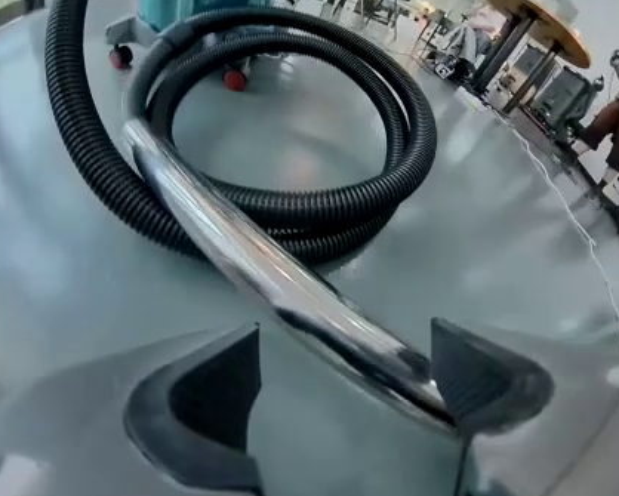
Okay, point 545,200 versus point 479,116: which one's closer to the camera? Point 545,200.
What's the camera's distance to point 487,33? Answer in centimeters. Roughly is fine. 138 centimetres.
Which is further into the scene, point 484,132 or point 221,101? Point 484,132.
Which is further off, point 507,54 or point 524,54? Point 524,54.
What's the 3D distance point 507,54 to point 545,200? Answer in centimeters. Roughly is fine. 132 centimetres.
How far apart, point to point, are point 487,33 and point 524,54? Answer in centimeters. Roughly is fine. 139 centimetres.
